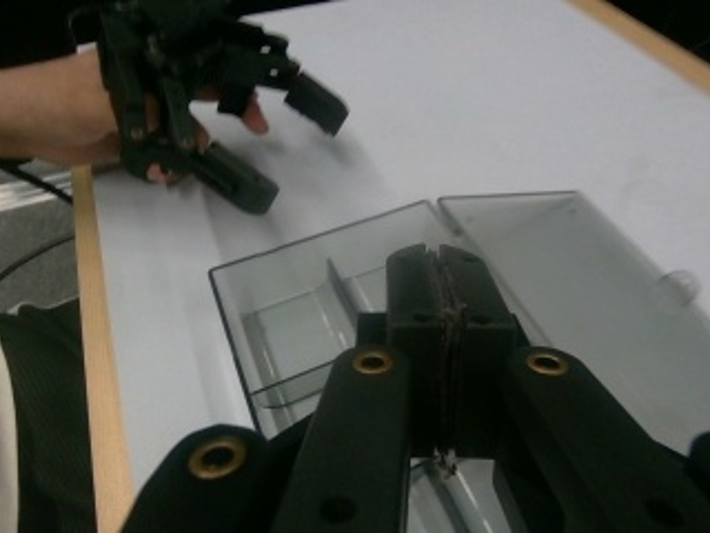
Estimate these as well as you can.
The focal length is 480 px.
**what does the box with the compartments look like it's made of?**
it looks like it's made of clear plastic.

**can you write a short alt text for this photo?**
a black gripper hovers over an open see-through case on a white tabletop, with a hand wearing a black device nearby.

**how far away is the box at pixel (x=293, y=323) from the camera in this shot
Measure in centimetres. Tell me briefly.**
Roughly 26.8 cm.

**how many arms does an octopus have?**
eight

**how far away is the lid at pixel (x=604, y=300) from the camera in this shot
Measure in centimetres. Tell me briefly.**
Roughly 27.2 cm from the viewpoint.

**Give the range difference of the spot at (x=289, y=143) relative to the spot at (x=617, y=289). Measure in centimetres. Tell me briefly.**
Depth difference is 9.5 cm.

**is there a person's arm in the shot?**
yes, at the upper left

**Which one is farther, camera-wise: the spot at (x=49, y=296) or the spot at (x=340, y=409)? Tell me briefly.**
The farther one is the spot at (x=49, y=296).

